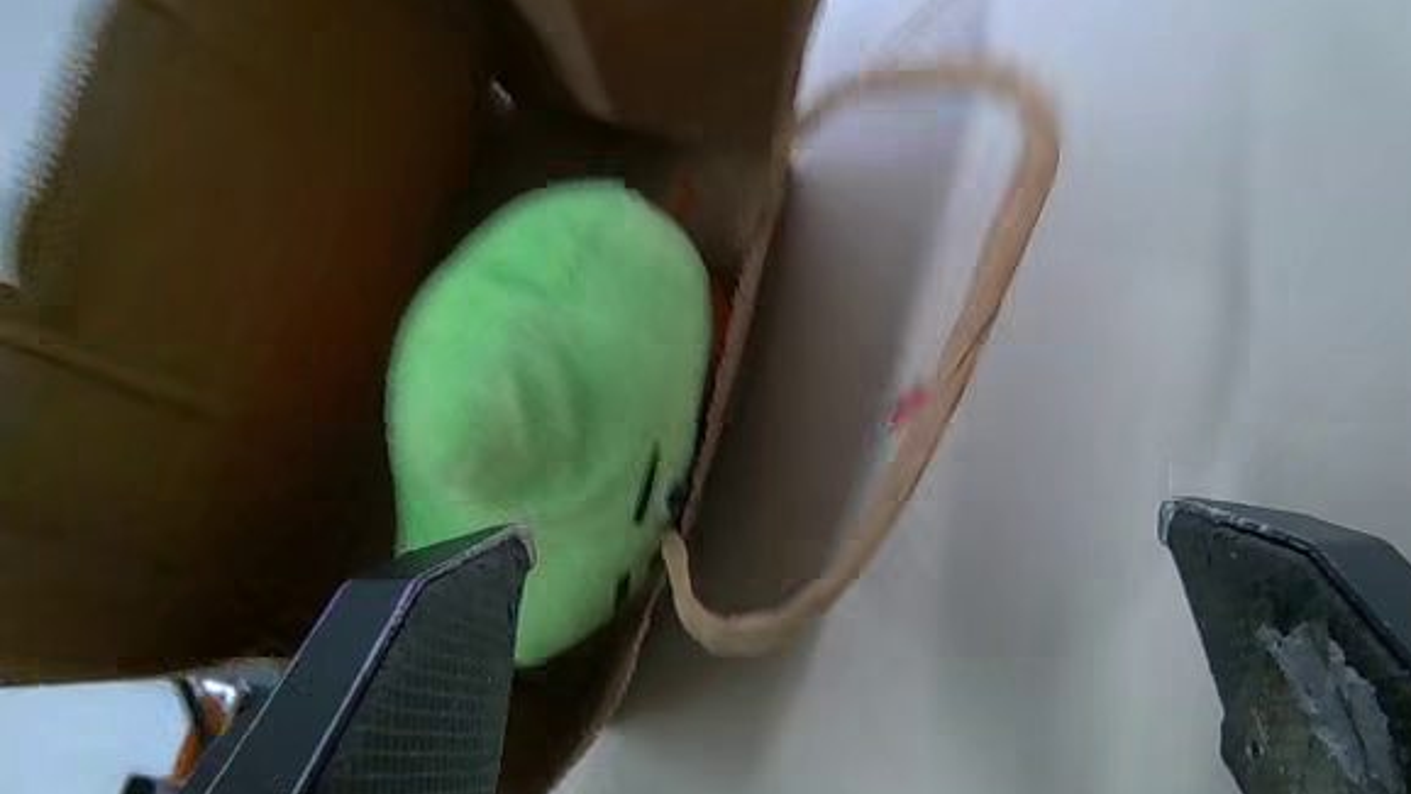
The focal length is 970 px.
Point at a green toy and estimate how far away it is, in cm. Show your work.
Location: (550, 357)
Opposite edges: (388, 394), (694, 445)
Apparent size = sqrt((694 - 388)^2 + (445 - 394)^2) = 310 px
Actual size ≈ 6.2 cm
Distance = focal length * actual size / apparent size = 970 * 6.2 / 310 = 19.4 cm
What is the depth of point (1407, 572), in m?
0.073
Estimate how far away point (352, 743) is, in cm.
6.4
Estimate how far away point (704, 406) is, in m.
0.218
